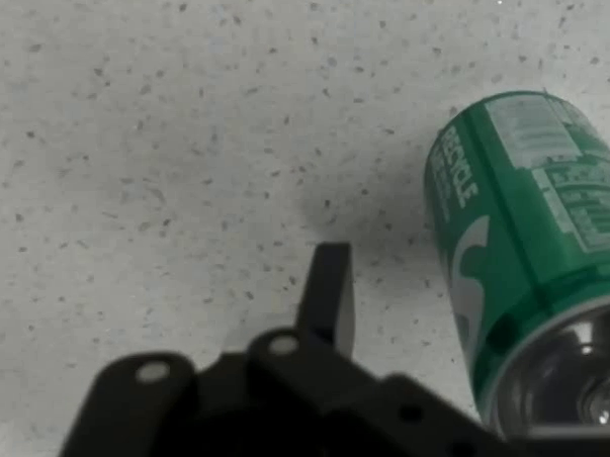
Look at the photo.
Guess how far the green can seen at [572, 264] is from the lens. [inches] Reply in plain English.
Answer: The camera is separated from the green can seen at [572, 264] by 5.7 inches.
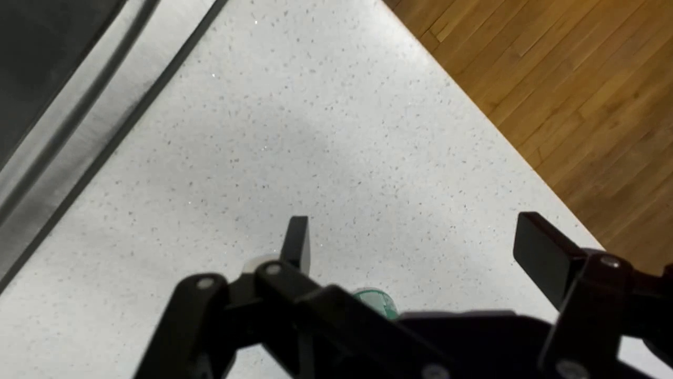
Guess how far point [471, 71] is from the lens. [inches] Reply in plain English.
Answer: The camera is separated from point [471, 71] by 49.3 inches.
